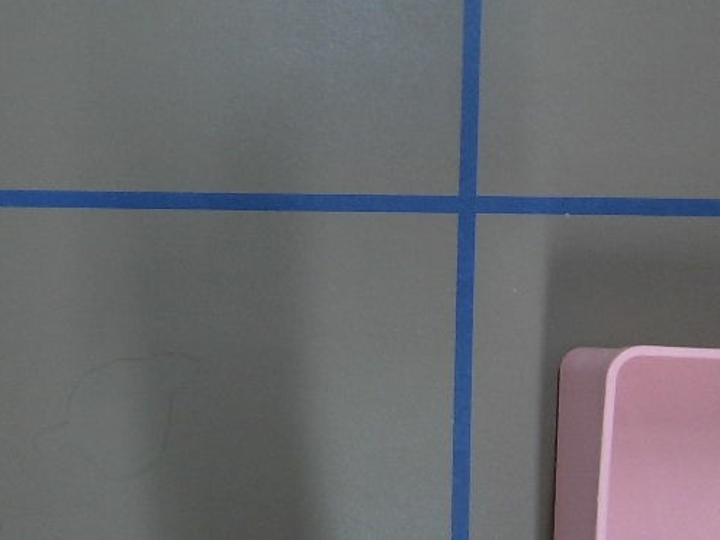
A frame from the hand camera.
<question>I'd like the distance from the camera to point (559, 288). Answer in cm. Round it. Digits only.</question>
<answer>39</answer>
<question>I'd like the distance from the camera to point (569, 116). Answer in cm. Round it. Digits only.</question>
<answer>39</answer>
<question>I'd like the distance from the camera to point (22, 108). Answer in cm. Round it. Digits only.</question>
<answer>39</answer>
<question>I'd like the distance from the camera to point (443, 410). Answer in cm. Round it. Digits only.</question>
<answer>38</answer>
